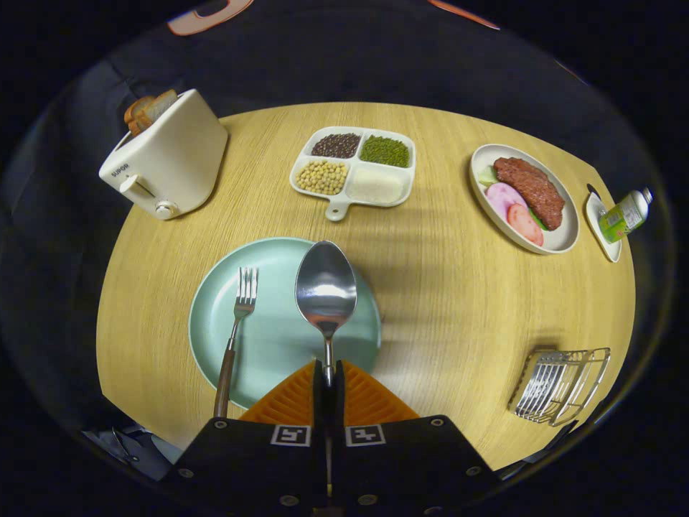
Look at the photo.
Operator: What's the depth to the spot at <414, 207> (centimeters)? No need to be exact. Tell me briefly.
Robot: Along the camera's viewing axis, the spot at <414, 207> is 29 cm out.
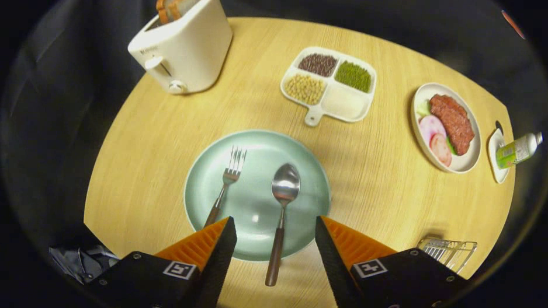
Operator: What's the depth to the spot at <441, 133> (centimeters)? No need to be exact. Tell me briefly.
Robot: Along the camera's viewing axis, the spot at <441, 133> is 25 cm out.
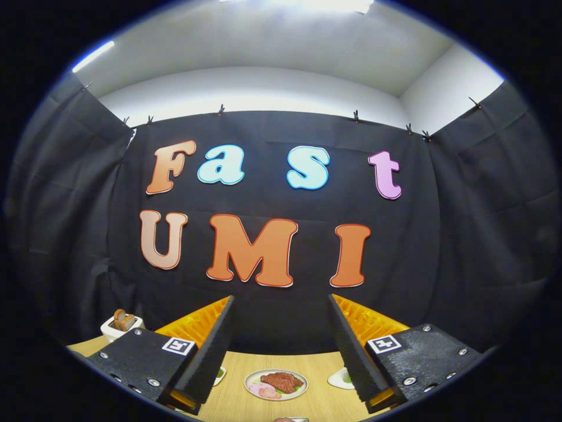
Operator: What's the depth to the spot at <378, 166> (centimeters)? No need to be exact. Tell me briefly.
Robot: Along the camera's viewing axis, the spot at <378, 166> is 82 cm out.
